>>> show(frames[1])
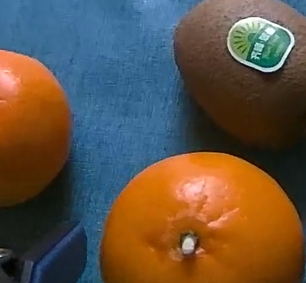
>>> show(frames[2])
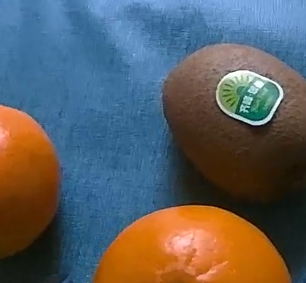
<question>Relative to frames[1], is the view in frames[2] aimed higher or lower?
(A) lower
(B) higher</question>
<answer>B</answer>
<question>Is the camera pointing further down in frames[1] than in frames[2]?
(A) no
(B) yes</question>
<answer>B</answer>
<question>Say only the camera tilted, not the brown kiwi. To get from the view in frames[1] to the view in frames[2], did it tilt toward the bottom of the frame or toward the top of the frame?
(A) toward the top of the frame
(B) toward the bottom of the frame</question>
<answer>A</answer>
